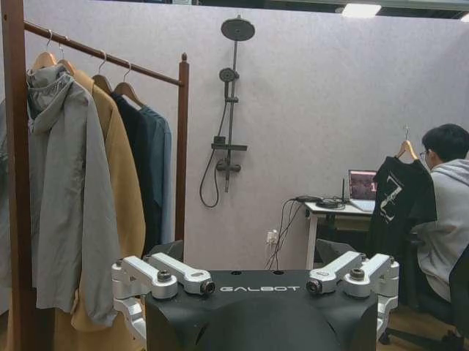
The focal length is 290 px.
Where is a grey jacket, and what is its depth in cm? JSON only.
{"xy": [69, 183], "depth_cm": 78.0}
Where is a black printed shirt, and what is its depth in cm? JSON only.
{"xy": [402, 196], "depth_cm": 137.3}
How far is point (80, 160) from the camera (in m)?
0.777
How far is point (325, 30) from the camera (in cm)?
224.1
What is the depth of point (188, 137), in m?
2.334
